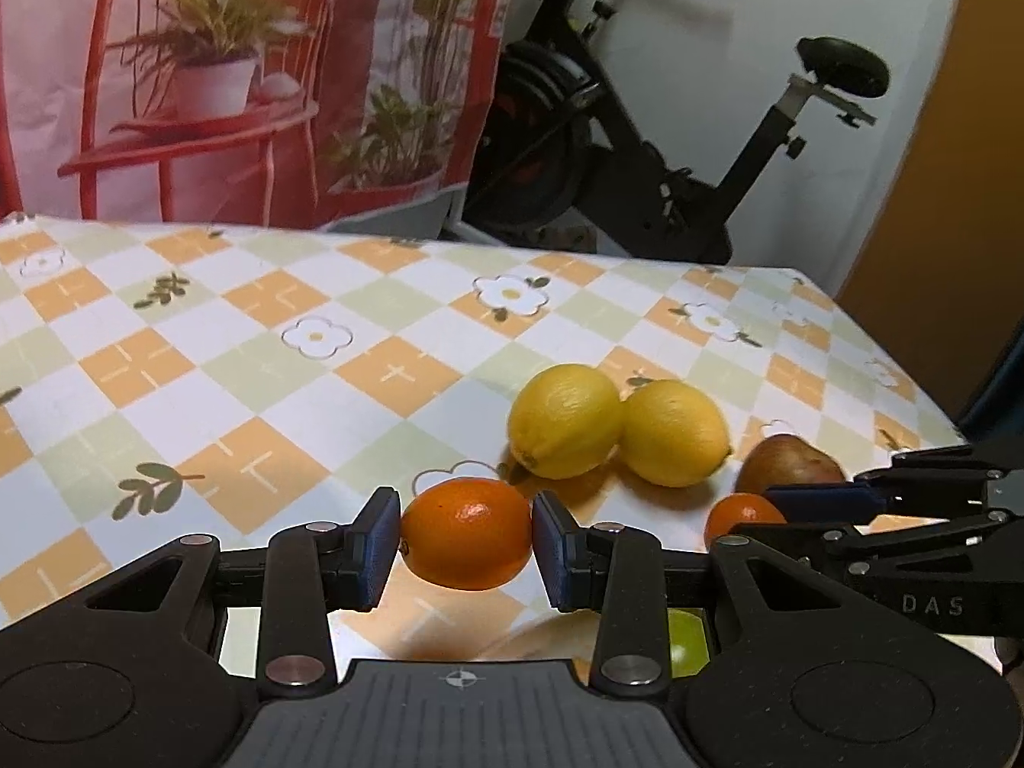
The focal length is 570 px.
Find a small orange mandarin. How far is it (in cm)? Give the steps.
Pixel: (467, 535)
Edges: (465, 478), (465, 589)
Span in the image = 589 - 478 = 111 px
Real span: about 3.0 cm
Depth = focal length * real span / span in the image = 570 * 3.0 / 111 = 15.4 cm
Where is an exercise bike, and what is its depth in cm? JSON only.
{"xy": [539, 162], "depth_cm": 133.9}
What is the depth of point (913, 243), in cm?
66.7
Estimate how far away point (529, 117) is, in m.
1.287
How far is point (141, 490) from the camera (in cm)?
23.7
